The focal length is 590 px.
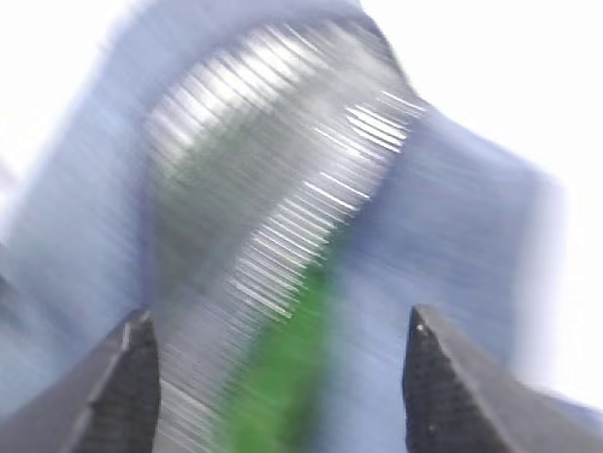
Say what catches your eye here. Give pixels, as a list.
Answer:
- dark green cucumber [273,409]

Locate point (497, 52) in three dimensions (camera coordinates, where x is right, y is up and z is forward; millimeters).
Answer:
(120, 107, 368)

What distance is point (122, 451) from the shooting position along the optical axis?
96 millimetres

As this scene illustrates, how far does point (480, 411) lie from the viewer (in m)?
0.08

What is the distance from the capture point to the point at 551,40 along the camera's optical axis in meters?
0.34

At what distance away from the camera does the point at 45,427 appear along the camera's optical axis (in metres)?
0.08

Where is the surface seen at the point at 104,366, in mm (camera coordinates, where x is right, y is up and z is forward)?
(-31, -22, 93)

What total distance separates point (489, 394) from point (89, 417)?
0.185 feet

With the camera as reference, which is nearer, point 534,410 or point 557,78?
point 534,410

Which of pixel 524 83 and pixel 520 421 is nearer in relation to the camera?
pixel 520 421

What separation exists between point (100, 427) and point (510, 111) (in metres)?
0.32

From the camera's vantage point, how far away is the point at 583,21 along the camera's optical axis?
32.4cm

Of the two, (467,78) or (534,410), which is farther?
(467,78)

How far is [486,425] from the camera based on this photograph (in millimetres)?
79

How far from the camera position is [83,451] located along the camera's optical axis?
3.09 inches

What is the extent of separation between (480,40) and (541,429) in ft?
1.14

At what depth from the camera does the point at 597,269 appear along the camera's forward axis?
0.28 metres
